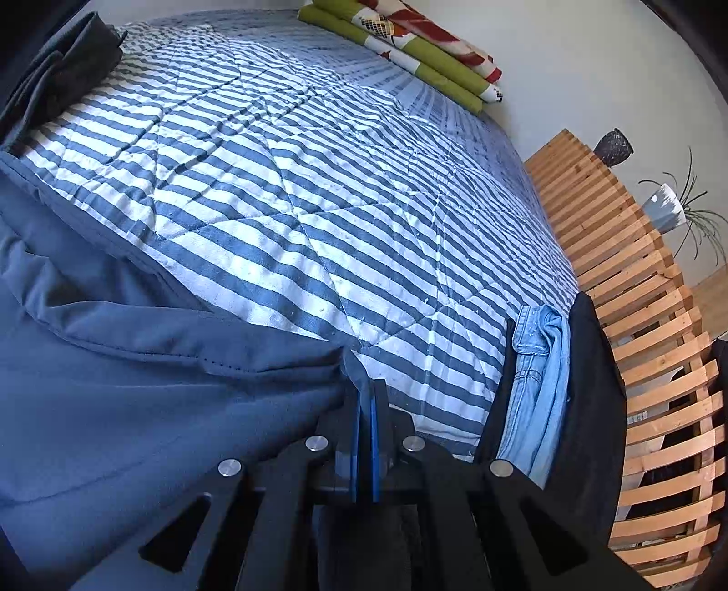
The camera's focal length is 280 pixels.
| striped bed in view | yes |
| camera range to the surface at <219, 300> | 0.14 m |
